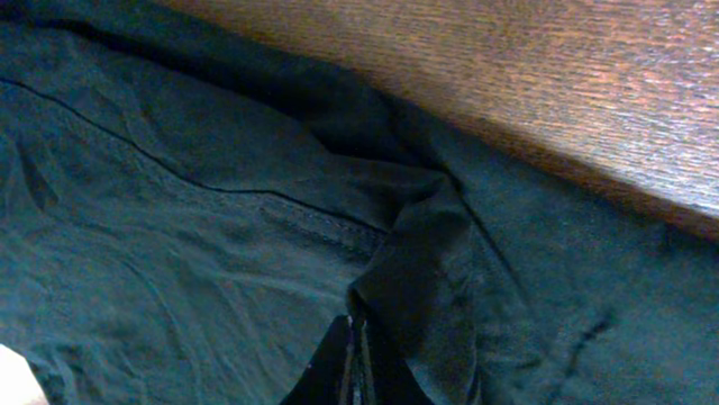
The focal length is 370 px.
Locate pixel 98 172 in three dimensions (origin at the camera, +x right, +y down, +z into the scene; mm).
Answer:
(-120, -13, 168)

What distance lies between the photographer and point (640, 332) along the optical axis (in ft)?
0.328

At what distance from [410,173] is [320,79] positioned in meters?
0.042

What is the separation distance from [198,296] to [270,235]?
6.1cm

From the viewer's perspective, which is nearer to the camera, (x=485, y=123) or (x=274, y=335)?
(x=485, y=123)

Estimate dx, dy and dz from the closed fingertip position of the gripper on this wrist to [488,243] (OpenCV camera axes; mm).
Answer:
(40, -22, 16)

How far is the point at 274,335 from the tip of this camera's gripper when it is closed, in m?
0.077

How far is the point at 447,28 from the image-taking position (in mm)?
100

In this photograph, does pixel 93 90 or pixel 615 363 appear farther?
pixel 93 90

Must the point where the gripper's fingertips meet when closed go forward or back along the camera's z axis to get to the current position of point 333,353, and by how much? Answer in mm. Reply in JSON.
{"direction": "back", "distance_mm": 24}

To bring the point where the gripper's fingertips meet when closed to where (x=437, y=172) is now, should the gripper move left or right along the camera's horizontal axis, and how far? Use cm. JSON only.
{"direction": "right", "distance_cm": 2.5}

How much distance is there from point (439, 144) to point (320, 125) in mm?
39

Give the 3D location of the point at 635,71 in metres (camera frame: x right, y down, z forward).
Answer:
(0.067, -0.031, 0.086)

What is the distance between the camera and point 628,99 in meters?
0.089

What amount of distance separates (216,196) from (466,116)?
0.097 metres

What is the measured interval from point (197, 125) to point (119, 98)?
0.041 m

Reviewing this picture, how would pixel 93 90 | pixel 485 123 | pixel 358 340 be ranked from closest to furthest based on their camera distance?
pixel 358 340, pixel 485 123, pixel 93 90

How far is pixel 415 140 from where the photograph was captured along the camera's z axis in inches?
4.32

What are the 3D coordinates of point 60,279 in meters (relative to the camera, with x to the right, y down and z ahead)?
(-0.171, 0.045, 0.209)

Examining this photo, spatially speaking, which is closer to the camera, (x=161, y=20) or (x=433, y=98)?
(x=433, y=98)

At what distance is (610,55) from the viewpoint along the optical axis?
87 millimetres

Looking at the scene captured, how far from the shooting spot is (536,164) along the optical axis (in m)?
0.102

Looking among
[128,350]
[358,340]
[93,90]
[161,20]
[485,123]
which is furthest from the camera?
[128,350]

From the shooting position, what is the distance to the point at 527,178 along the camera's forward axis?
10.0 centimetres

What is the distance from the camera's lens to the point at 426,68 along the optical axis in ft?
0.347

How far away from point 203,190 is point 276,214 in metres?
0.034

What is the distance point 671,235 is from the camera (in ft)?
0.301
